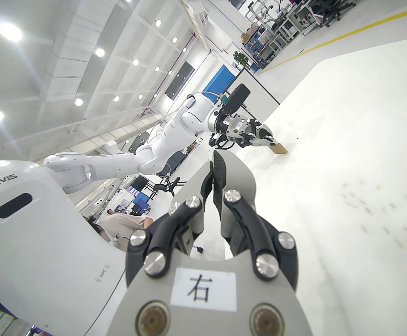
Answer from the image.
How far off is the blue panel at 219,77 from the potted plant at 241,59? Tell me briefly.
Best guess: 3.32 m.

In this picture, how far from the camera is the potted plant at 241,59? Answer in a sentence.
It's roughly 4.99 m from the lens.

How far are the brass lock at 278,148 and the surface at 269,56 from each other? Tell me briefly.
Around 6.05 m, point to point.

Which sits closer to the camera, the surface at 264,46 or the brass lock at 278,148, in this frame? Answer in a sentence.
The brass lock at 278,148 is the nearer one.

How much farther off is the surface at 110,111 than the blue panel at 219,77? Tell me briefly.
2.09 m.

What's the distance to the surface at 113,55 from the camera position? Answer in a sentence.
The camera is 3.33 m from the surface at 113,55.

Does the gap between the lens and the surface at 49,38 exceed 0.9 m? (Y/N)
Y

